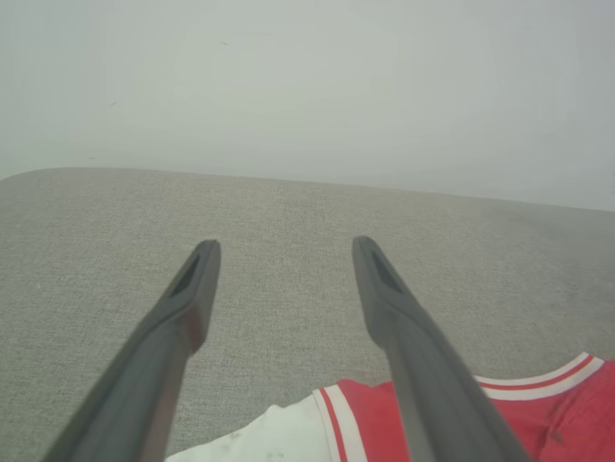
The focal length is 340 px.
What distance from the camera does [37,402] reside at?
0.661 ft

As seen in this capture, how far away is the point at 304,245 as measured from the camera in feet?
1.152

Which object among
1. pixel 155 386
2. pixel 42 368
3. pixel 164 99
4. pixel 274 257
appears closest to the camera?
pixel 155 386

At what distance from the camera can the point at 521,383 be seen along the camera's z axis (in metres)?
0.246

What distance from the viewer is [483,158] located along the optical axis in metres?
0.675

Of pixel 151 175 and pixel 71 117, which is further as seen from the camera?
pixel 71 117

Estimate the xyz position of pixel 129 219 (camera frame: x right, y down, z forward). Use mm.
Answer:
(-198, -13, 365)

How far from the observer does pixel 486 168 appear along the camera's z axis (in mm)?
688

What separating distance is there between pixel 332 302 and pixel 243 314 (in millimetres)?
76

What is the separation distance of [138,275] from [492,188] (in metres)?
0.703

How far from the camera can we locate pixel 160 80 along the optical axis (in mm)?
579

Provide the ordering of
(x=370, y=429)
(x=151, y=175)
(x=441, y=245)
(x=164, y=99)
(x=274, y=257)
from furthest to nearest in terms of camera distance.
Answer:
(x=164, y=99), (x=151, y=175), (x=441, y=245), (x=274, y=257), (x=370, y=429)

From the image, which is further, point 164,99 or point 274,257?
point 164,99

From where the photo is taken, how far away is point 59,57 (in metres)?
0.552

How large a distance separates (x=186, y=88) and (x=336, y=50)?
0.904ft

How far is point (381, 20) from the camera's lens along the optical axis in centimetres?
53.7

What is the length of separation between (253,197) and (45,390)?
29.2 cm

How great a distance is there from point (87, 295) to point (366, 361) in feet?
0.759

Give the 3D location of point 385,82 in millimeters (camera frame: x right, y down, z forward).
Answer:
(140, -266, 590)

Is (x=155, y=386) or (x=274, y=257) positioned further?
(x=274, y=257)

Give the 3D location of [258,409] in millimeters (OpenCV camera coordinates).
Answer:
(-32, 115, 214)

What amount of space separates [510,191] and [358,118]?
0.379 m

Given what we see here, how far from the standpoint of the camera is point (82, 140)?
0.637m
